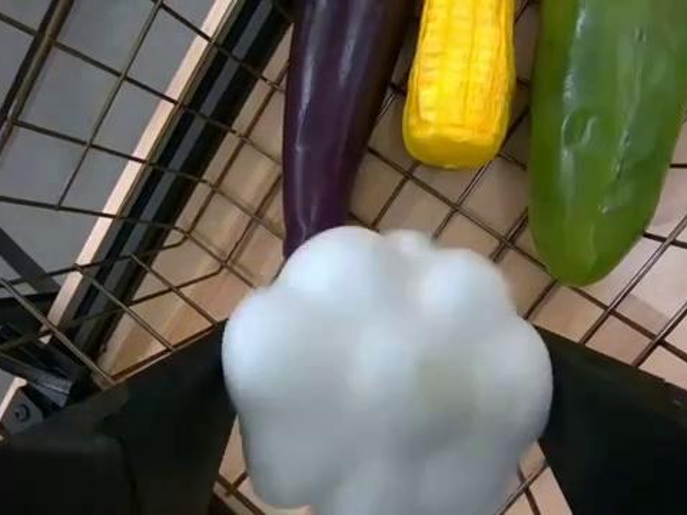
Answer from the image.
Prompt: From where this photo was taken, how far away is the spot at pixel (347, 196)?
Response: 7.3 inches

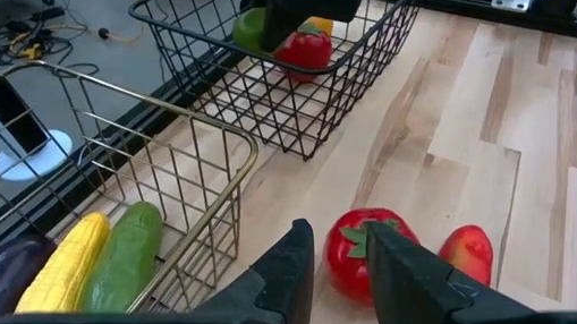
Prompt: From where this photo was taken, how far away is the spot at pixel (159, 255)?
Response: 12.1 inches

